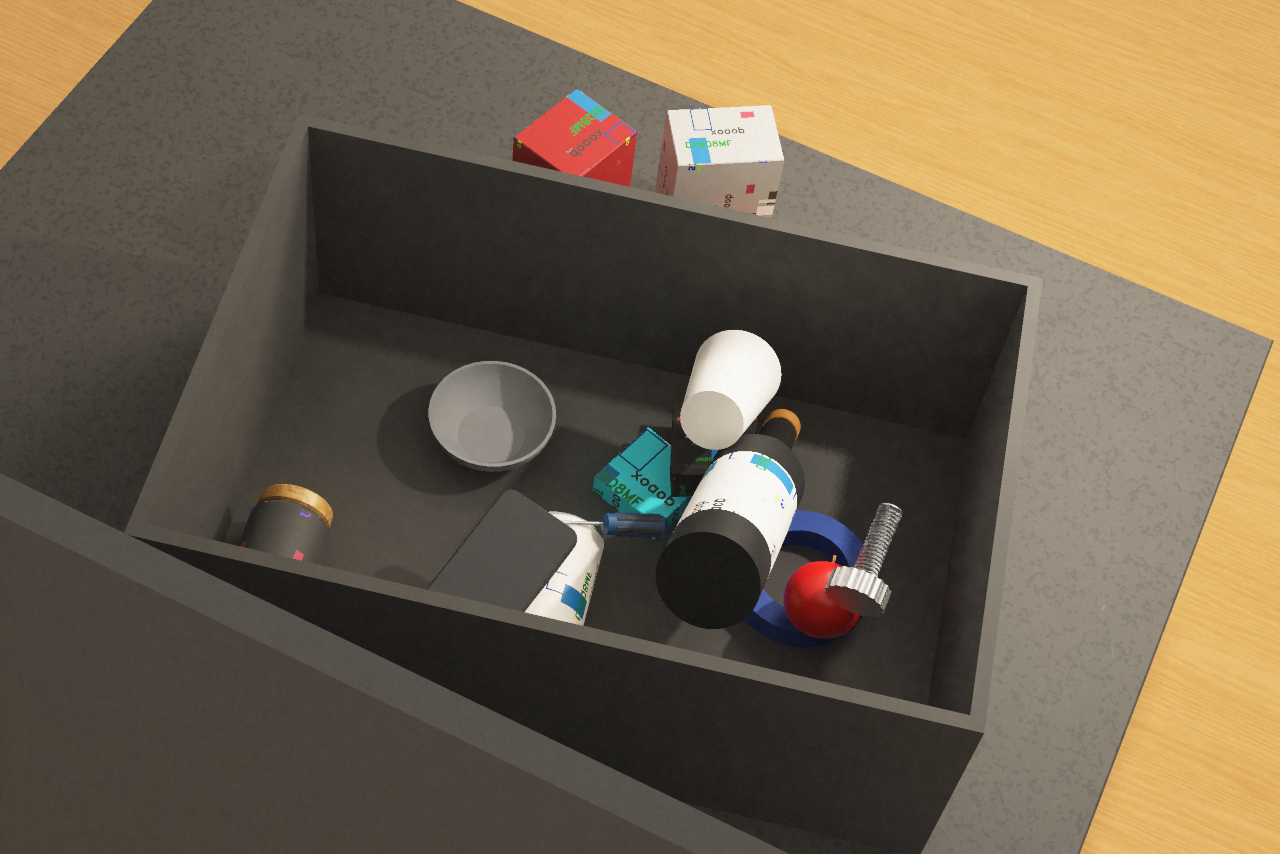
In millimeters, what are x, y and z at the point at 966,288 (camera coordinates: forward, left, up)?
(1624, -256, 109)

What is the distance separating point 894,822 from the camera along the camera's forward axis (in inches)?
60.24

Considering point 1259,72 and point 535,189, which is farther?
point 1259,72

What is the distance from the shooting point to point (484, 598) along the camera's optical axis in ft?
5.185

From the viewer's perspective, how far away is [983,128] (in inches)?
118.71

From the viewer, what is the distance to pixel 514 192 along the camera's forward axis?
1644mm

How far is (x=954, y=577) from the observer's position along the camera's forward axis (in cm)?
165.2

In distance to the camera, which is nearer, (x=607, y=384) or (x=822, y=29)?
(x=607, y=384)

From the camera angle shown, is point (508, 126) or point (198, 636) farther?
point (508, 126)

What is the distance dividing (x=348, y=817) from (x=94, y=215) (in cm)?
89.8

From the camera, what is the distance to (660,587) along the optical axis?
1469 mm

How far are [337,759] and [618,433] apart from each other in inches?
29.10

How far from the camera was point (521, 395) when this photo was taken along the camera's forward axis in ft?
5.749

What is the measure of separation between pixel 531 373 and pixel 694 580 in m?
0.345

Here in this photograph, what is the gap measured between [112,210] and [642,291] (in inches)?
19.60

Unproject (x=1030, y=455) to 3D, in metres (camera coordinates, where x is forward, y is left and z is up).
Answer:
(1.786, -0.337, -0.025)

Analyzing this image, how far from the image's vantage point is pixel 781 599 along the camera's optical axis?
1.682 meters
